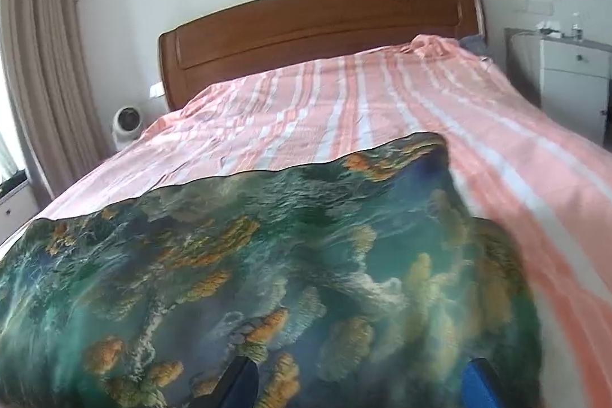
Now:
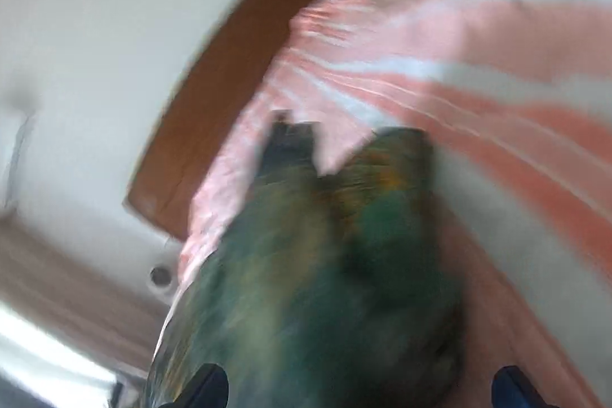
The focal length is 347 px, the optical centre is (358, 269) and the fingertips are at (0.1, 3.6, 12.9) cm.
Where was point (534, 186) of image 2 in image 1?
[585, 354]
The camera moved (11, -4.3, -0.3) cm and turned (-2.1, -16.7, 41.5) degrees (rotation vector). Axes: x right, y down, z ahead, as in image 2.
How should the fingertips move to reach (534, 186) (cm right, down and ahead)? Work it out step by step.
Same point in image 1: (585, 354)
Lens distortion: too large to triangulate
Estimated depth ≈ 14.1 cm
Right of the camera ≈ 8.1 cm
Down from the camera ≈ -3.8 cm
Offset = (right, down, depth) − fingertips = (8.1, -3.8, 14.1) − (0.1, 3.6, 12.9) = (8.0, -7.4, 1.2) cm
Between the fingers? no
